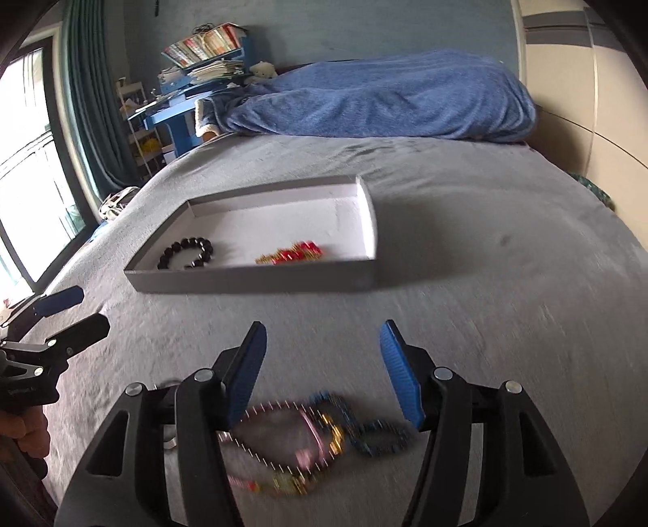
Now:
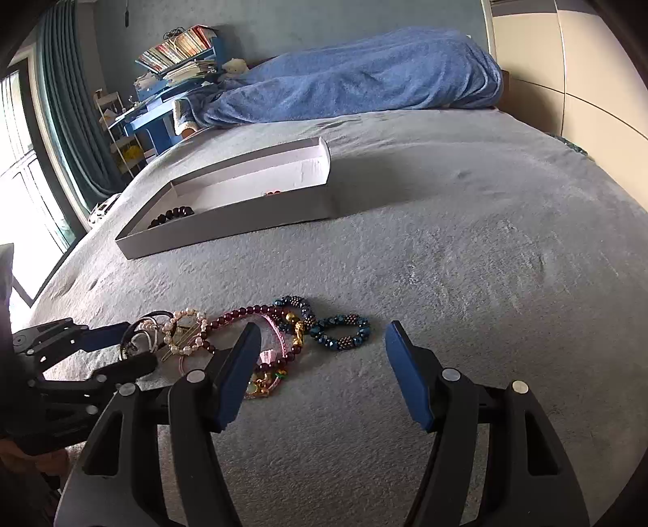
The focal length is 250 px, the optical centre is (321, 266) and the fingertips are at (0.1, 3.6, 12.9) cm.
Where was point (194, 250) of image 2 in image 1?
[214, 303]
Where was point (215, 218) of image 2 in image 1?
[241, 275]
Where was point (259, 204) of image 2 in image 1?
[296, 271]
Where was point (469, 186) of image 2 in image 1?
[510, 257]
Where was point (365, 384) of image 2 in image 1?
[398, 489]
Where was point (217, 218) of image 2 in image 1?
[244, 276]
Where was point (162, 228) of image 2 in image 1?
[177, 275]
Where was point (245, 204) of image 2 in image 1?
[279, 269]
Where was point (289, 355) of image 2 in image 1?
[327, 459]
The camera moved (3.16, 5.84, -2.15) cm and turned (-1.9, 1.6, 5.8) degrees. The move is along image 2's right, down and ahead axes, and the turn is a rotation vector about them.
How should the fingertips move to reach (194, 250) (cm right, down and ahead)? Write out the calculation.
Same point in image 1: (214, 303)
Lens distortion: too large to triangulate
Depth ≈ 25.4 cm
Right of the camera ≈ -14.2 cm
Down from the camera ≈ -1.8 cm
Offset = (right, down, depth) - fingertips = (-14.2, -1.8, 25.4) - (0.1, 3.6, 12.9) = (-14.3, -5.4, 12.5) cm
Would the fingertips close on that exact spot? no
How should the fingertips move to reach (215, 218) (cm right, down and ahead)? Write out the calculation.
Same point in image 1: (241, 275)
Lens distortion: too large to triangulate
Depth ≈ 23.8 cm
Right of the camera ≈ -10.9 cm
Down from the camera ≈ -4.9 cm
Offset = (right, down, depth) - fingertips = (-10.9, -4.9, 23.8) - (0.1, 3.6, 12.9) = (-11.0, -8.5, 10.9) cm
Would the fingertips close on that exact spot? no
